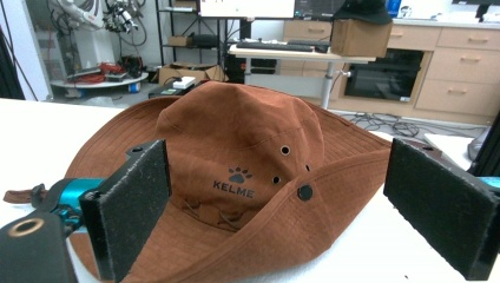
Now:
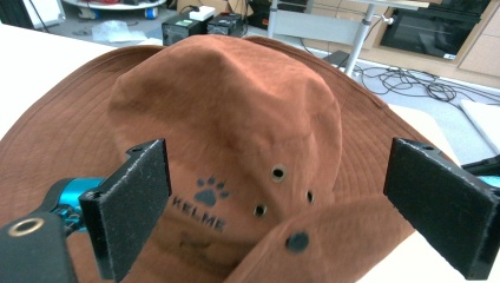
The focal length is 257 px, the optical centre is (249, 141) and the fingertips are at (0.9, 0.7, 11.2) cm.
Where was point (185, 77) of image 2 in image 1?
[212, 104]
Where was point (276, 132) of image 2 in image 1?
[280, 125]
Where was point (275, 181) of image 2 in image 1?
[284, 154]
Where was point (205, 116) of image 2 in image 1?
[226, 130]
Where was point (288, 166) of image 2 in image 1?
[291, 146]
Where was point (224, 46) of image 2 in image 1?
[234, 85]
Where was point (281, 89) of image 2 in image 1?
[277, 103]
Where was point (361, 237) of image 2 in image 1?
[346, 186]
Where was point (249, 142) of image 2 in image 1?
[263, 134]
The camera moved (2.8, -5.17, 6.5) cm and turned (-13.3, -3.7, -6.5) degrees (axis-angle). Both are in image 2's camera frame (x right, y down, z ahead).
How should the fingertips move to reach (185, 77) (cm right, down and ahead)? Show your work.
In image 1: (212, 104)
Lens distortion: small
With the camera's turn undone = (212, 104) rotated by (13.3, 3.7, 6.5) degrees = (235, 37)
Shift in x = 235 − 185 = 50 px
Pixels from centre = 235 − 249 = -14 px
Depth = (focal length × move right − pixels from centre × move ahead) / shift = (257 × 2.8 − (-14) × 6.5) / 50 = (719.6 − (-91)) / 50 = 810.6 / 50 = 16.2 cm
Right of the camera = (x − centre x) × depth / focal length = (185 − 249) × 16.2 / 257 = -4.0 cm
Down from the camera = (y − centre y) × depth / focal length = (77 − 141) × 16.2 / 257 = -4.0 cm
Offset = (right, down, depth) − fingertips = (-4.0, -4.0, 16.2) − (0.9, 0.7, 11.2) = (-4.9, -4.7, 5.0) cm
If I closed now, would that point be between the fingertips? no
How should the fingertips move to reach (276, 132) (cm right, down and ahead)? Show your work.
In image 1: (280, 125)
Lens distortion: small
With the camera's turn undone = (280, 125) rotated by (13.3, 3.7, 6.5) degrees = (304, 68)
Shift in y = 68 − 132 = -64 px
Pixels from centre = 68 − 141 = -73 px
Depth = (focal length × move down − pixels from centre × move ahead) / shift = (257 × (-5.17) − (-73) × 6.5) / (-64) = (-1328.69 − (-474.5)) / (-64) = -854.19 / (-64) = 13.3 cm
Right of the camera = (x − centre x) × depth / focal length = (276 − 249) × 13.3 / 257 = 1.4 cm
Down from the camera = (y − centre y) × depth / focal length = (132 − 141) × 13.3 / 257 = -0.5 cm
Offset = (right, down, depth) − fingertips = (1.4, -0.5, 13.3) − (0.9, 0.7, 11.2) = (0.5, -1.2, 2.1) cm
If I closed now, would that point be between the fingertips? no
